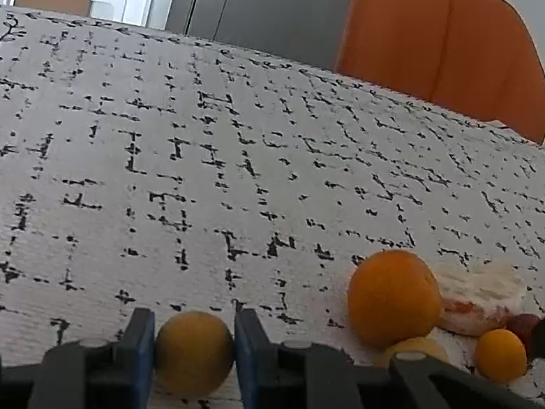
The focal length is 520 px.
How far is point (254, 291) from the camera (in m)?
0.208
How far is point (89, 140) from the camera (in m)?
0.266
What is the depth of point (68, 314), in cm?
17.0
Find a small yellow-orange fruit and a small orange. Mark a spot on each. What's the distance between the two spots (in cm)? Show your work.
Small yellow-orange fruit: at (192, 341), depth ≈ 13.3 cm
Small orange: at (394, 300), depth ≈ 18.1 cm
Offset in the image plane ≈ 7.4 cm
Depth offset = 18.1 - 13.3 = 4.8 cm
Distance = √(offset in the image plane² + depth offset²) = √(7.4² + 4.8²) = 8.8 cm
